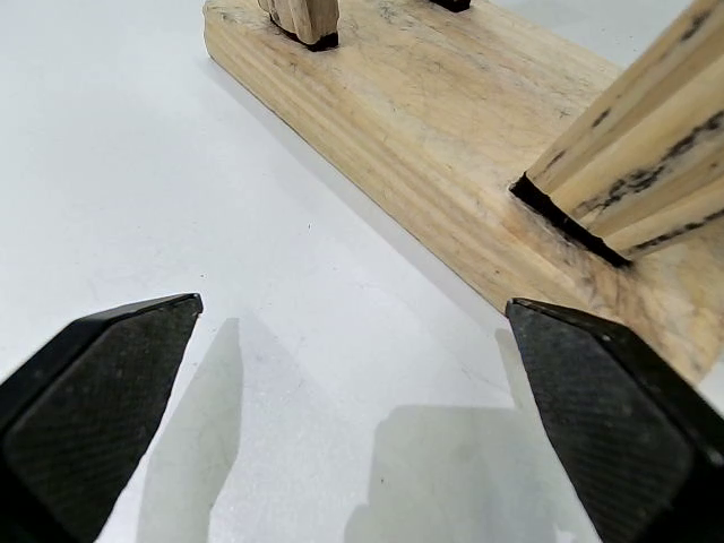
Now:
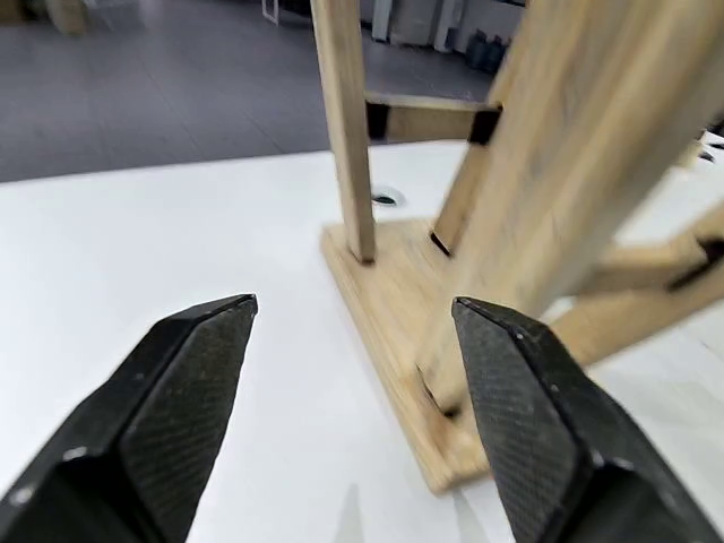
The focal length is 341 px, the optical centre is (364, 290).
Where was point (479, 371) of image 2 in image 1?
on the gripper
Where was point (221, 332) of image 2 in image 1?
on the gripper
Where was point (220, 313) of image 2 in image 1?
on the gripper
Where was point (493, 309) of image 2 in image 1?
on the gripper
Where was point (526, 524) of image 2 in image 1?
on the gripper
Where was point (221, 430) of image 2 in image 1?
on the gripper
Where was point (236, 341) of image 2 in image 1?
on the gripper
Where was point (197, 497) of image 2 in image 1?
on the gripper
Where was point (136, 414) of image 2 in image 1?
on the gripper
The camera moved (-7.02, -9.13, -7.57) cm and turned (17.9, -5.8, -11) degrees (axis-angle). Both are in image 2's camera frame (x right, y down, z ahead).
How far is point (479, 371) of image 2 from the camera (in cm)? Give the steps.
Same point in image 1: it moves with the camera, so can't triangulate
Estimated depth ≈ 8.2 cm
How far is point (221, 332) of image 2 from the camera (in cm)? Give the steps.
Same point in image 1: it moves with the camera, so can't triangulate
Estimated depth ≈ 7.9 cm
